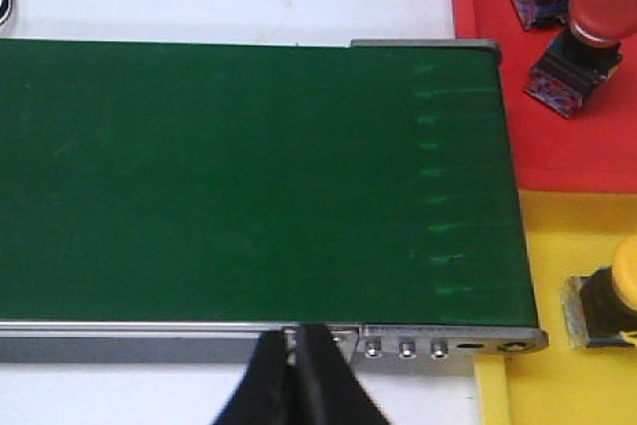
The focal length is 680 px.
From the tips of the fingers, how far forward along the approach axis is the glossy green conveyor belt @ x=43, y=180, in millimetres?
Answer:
198 mm.
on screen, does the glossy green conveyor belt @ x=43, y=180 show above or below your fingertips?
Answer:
Above.
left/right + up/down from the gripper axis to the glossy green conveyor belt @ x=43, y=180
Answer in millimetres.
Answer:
Left: 119 mm and down: 33 mm.
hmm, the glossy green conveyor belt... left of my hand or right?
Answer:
Left.
